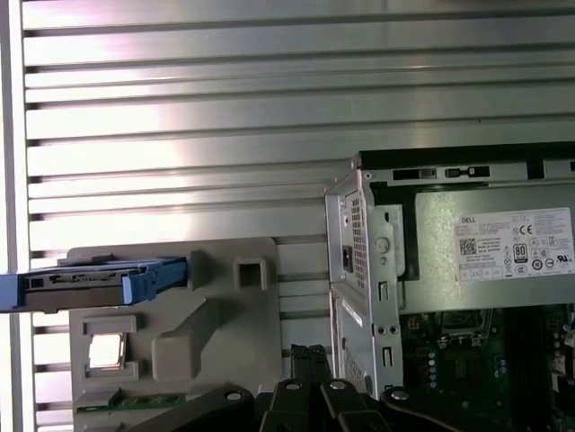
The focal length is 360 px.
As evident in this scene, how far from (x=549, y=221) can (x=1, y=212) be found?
492mm

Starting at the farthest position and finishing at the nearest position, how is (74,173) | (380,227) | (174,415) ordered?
(74,173) → (380,227) → (174,415)

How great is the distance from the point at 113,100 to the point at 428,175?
13.16 inches

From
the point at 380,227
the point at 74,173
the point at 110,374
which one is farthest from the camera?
the point at 74,173

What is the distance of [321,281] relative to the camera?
1.237 feet

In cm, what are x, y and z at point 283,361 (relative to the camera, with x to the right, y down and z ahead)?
(-0.4, 14.8, 37.1)

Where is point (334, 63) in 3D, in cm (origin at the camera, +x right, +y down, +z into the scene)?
(5.1, -17.0, 38.4)

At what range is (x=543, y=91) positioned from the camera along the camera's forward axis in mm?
388

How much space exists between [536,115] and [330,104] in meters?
0.229

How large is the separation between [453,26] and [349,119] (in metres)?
0.157

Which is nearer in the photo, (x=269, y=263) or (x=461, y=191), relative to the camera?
(x=461, y=191)

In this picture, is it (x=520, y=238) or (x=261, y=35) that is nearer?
(x=520, y=238)

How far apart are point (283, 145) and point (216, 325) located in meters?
0.199

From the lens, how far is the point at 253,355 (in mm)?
367

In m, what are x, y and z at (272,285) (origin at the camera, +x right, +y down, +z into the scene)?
(-0.016, 0.068, 0.370)

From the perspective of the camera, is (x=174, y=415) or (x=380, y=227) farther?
(x=380, y=227)

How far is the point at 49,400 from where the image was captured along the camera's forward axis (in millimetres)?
367

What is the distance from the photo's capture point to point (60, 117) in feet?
1.239

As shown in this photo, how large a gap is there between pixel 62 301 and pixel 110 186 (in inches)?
7.34

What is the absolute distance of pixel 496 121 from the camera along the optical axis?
0.386 meters

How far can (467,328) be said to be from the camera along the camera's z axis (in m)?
0.353

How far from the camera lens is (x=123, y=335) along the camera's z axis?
0.361m

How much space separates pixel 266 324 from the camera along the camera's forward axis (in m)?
0.368
